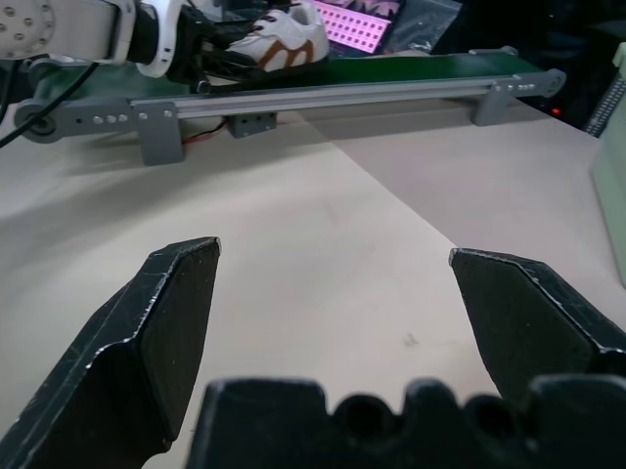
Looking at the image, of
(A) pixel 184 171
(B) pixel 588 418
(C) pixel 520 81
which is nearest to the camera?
(B) pixel 588 418

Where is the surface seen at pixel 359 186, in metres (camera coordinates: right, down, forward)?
(0.054, -0.052, 0.417)

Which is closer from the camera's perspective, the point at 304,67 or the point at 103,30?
the point at 103,30

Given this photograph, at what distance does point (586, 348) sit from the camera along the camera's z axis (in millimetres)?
60

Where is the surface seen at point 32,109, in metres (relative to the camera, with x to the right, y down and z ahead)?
(-0.238, -0.107, 0.327)

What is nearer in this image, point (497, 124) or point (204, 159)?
point (204, 159)

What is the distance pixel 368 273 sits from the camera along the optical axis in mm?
320

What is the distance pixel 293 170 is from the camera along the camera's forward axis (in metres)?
0.428

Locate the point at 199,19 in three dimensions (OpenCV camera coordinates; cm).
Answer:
(-10.0, -19.5, 34.6)

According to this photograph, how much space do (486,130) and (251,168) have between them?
0.360 meters

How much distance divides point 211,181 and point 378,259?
18.7cm

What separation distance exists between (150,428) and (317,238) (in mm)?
285

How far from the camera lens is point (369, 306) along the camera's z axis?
292 mm

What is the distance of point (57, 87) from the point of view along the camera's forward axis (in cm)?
36.0

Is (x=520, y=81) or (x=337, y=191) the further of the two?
(x=520, y=81)

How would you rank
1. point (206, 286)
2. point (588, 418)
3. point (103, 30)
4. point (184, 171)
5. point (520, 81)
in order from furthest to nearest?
point (520, 81)
point (184, 171)
point (103, 30)
point (206, 286)
point (588, 418)

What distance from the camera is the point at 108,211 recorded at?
0.346m

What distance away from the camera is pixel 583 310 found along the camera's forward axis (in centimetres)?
6.5

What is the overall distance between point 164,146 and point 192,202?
0.077 metres

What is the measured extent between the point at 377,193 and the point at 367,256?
9.9 cm

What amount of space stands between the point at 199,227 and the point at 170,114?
12.3 cm

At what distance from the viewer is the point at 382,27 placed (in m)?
0.857

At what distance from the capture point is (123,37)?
1.033 feet
